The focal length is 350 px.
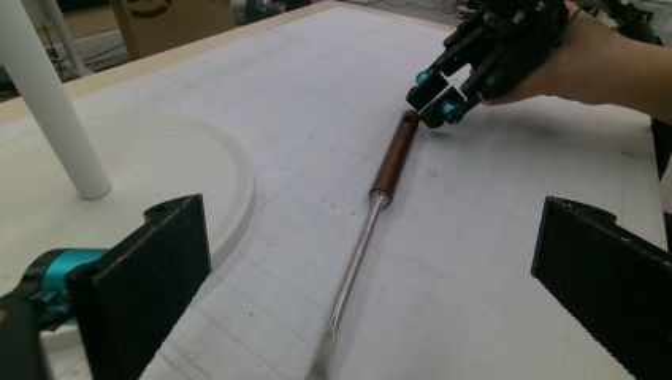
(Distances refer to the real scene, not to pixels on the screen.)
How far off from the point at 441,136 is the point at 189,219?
286 millimetres

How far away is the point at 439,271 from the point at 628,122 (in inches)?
12.90

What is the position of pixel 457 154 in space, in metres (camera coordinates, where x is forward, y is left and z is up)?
(0.308, -0.108, 0.032)

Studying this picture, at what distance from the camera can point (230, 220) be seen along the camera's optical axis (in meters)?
0.22

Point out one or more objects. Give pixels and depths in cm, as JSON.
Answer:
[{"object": "thin metal shaft", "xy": [354, 268], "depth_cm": 20.9}]

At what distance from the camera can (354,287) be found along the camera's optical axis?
19.9 centimetres

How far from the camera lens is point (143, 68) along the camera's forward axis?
418 millimetres

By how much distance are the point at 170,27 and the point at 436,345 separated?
6.123ft

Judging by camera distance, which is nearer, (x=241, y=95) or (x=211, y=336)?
(x=211, y=336)

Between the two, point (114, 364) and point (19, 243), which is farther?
point (19, 243)

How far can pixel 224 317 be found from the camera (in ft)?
0.59

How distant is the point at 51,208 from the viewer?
21.9cm

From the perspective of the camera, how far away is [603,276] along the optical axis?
0.07 m

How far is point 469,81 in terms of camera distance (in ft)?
0.96

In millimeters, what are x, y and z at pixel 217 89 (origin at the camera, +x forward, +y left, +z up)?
(373, 129, 110)

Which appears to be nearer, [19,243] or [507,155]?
[19,243]

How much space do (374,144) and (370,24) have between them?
36.7cm

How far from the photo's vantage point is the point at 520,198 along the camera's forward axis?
0.27 metres
